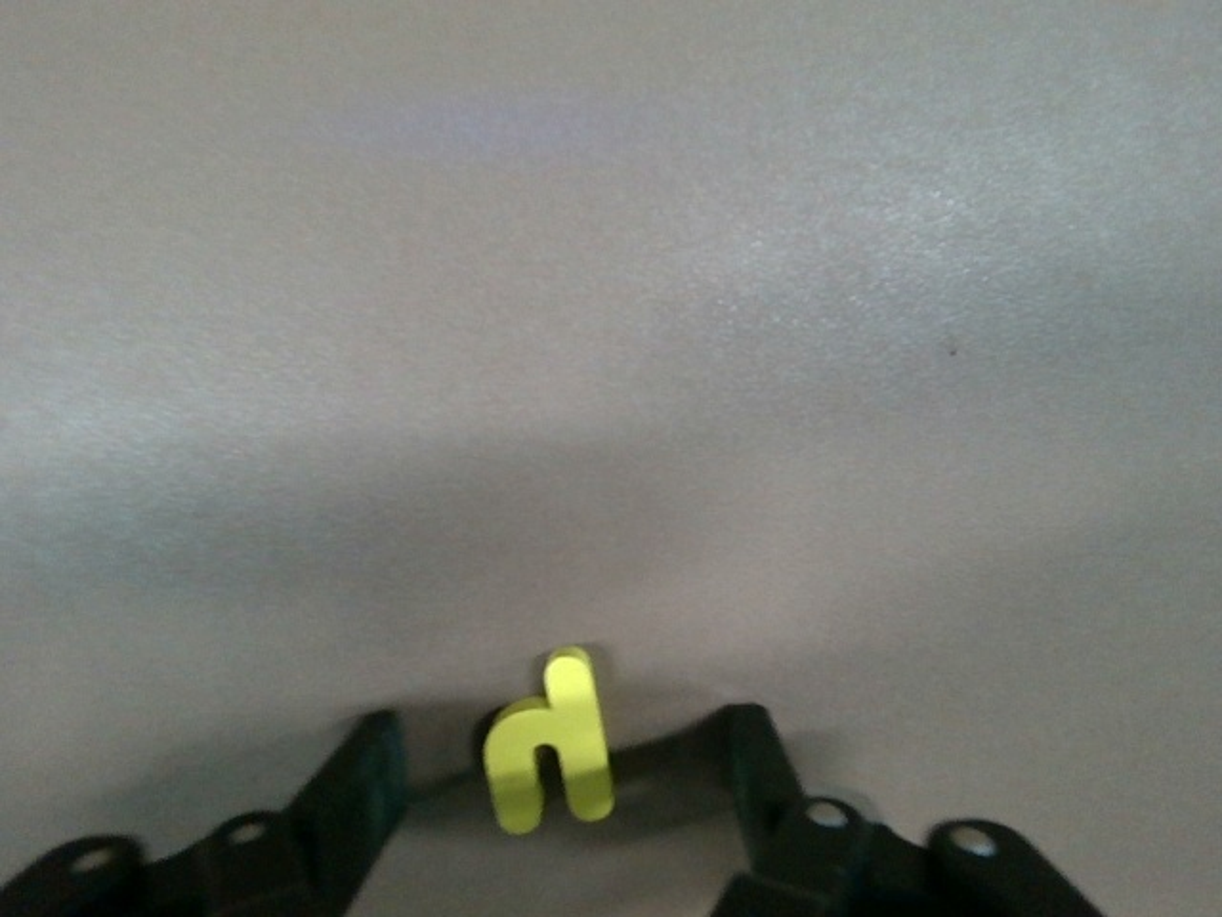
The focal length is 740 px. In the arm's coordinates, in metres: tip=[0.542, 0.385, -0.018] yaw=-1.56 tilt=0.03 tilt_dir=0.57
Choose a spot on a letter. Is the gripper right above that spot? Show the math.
Letter: pixel (583, 734)
Spot straight below the gripper: (566, 730)
Offset right in the image ≈ 0.005 m
Offset up in the image ≈ 0.009 m
Image right, in the arm's axes = (cos(yaw), sin(yaw)) = (cos(-1.56), sin(-1.56)) = (0.011, -1.000)
Image up, in the arm's axes = (-sin(yaw), cos(yaw)) = (1.000, 0.011)
Move = offset right · image right + offset up · image up = 0.005 · (0.011, -1.000) + 0.009 · (1.000, 0.011) = (0.009, -0.005) m
New position = tip + move = (0.542, 0.385) + (0.009, -0.005) = (0.551, 0.380) m
Length of the move = √(0.009² + (-0.005)²) = 0.010 m
Lined up (within 0.02 m)? 0.010 < 0.02, so yes
